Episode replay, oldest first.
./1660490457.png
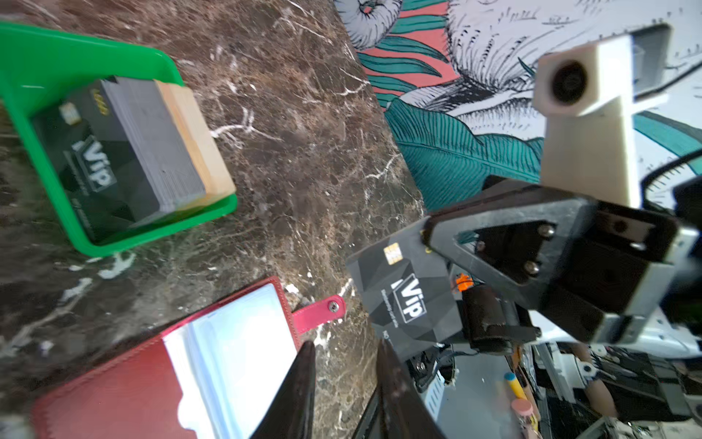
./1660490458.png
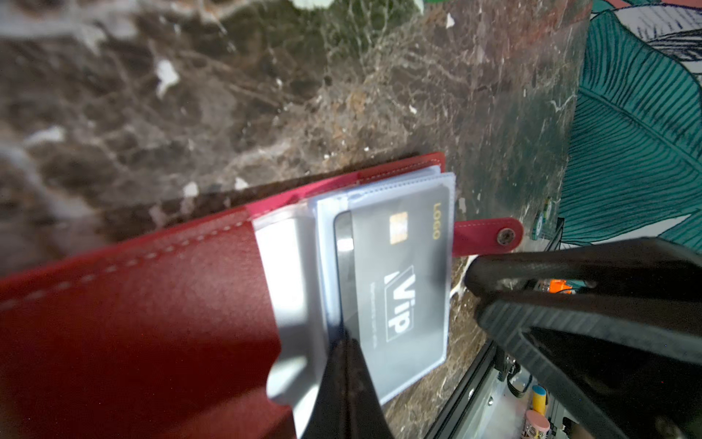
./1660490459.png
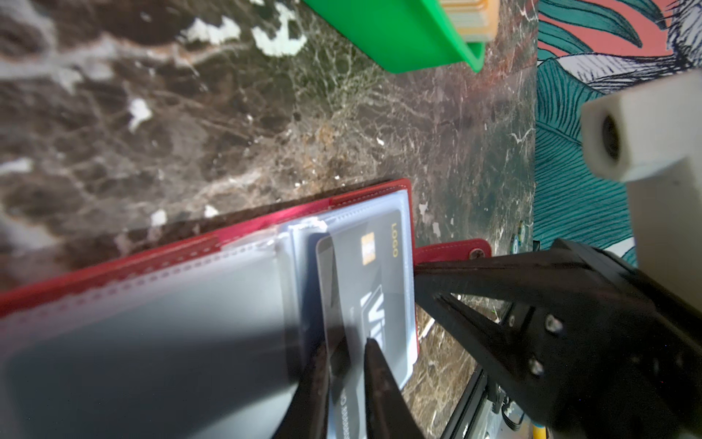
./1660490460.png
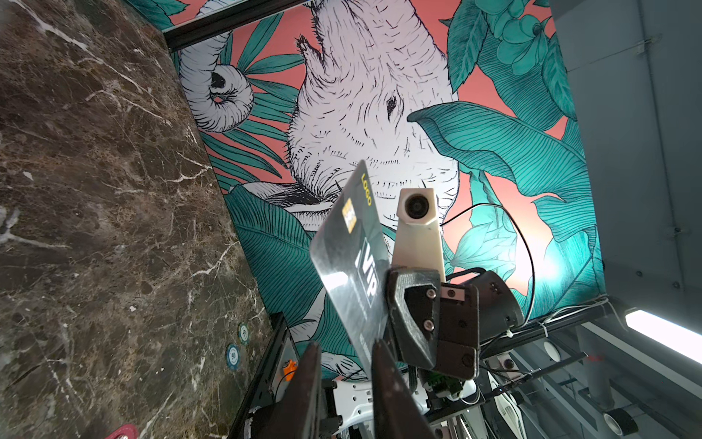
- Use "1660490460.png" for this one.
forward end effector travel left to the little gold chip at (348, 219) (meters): 0.023
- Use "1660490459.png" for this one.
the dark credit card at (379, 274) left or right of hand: right
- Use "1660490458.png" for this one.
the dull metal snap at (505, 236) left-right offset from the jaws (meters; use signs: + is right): 0.098
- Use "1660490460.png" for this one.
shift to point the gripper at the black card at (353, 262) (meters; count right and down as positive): [0.005, -0.026]
